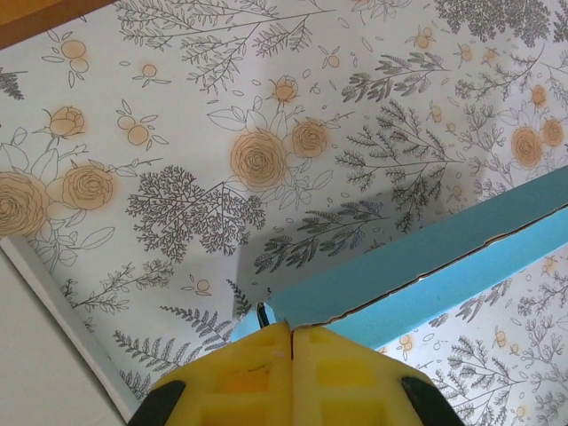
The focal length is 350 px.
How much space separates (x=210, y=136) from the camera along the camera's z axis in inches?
8.99

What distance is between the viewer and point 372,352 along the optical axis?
72mm

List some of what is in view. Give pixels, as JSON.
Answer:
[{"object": "blue paper box", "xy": [426, 266]}]

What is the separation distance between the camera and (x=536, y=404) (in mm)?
308

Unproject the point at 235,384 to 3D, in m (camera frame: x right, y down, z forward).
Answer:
(-0.011, 0.036, 0.072)

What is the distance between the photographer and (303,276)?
0.799 ft

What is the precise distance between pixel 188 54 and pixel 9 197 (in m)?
0.136

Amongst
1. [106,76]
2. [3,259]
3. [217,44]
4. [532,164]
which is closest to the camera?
[3,259]

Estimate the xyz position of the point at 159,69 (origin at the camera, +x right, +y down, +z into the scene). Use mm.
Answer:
(-82, -92, 220)

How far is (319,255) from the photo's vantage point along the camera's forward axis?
248mm

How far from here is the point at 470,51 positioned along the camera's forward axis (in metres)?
0.308

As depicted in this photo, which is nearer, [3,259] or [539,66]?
[3,259]

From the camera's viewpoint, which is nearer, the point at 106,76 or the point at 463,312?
the point at 106,76

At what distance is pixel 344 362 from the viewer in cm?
7.1

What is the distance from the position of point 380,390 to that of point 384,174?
0.227 meters

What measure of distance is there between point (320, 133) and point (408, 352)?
0.182 m

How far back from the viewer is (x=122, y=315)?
0.205 m

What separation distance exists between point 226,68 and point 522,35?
0.295 metres
